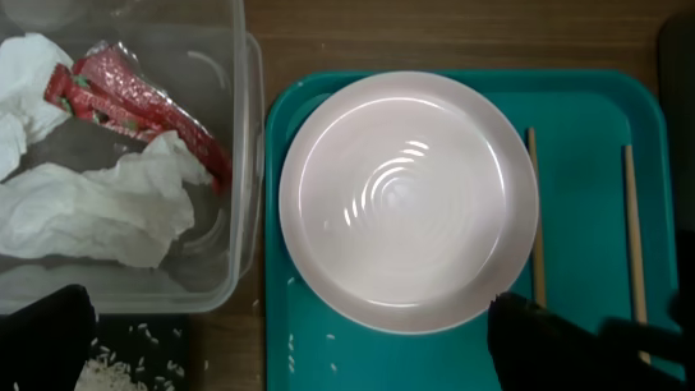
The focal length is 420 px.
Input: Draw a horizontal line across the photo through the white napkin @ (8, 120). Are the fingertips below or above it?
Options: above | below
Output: below
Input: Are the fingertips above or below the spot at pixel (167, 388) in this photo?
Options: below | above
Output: above
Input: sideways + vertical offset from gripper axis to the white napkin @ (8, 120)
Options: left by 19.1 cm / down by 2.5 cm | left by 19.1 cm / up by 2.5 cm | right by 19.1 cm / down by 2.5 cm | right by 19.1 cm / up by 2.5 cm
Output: left by 19.1 cm / down by 2.5 cm
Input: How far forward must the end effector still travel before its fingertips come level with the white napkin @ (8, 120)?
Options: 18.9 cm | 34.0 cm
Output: 18.9 cm
